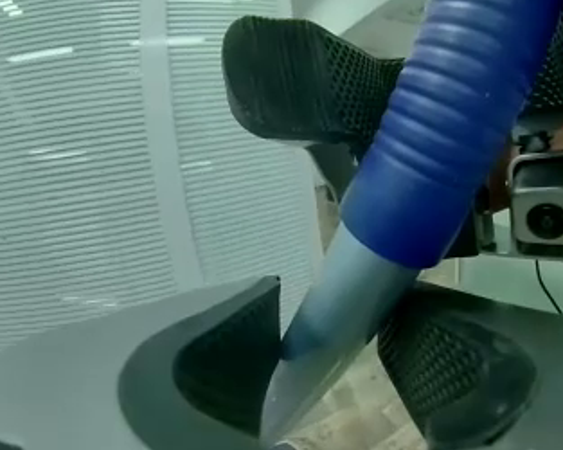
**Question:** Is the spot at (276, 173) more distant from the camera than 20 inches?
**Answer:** Yes

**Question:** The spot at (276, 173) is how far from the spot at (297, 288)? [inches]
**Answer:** roughly 18.5 inches

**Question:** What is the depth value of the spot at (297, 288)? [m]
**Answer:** Its depth is about 1.120 meters.

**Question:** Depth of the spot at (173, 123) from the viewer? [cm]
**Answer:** Looks like 81.9 centimeters.

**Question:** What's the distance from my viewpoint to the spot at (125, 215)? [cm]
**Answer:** I'd estimate 85.1 centimeters.

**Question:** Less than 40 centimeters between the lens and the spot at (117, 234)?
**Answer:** No

